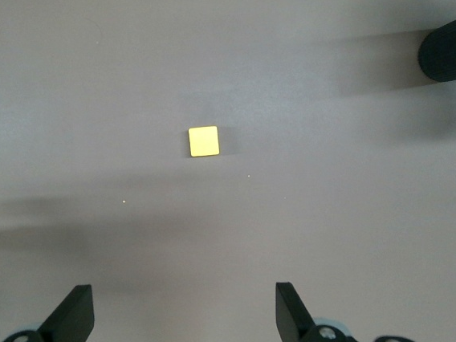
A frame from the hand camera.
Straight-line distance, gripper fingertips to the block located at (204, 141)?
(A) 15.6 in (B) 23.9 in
A
